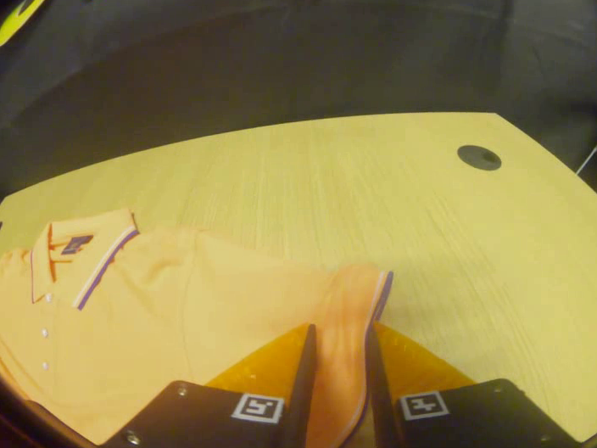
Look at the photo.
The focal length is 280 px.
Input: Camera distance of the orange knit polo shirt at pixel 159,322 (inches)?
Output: 6.0 in
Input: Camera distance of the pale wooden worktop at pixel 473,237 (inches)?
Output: 6.5 in
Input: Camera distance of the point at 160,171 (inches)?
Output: 11.6 in
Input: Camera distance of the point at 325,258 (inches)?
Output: 6.9 in
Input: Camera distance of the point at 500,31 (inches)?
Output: 8.9 in
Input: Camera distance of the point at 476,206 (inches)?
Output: 7.3 in
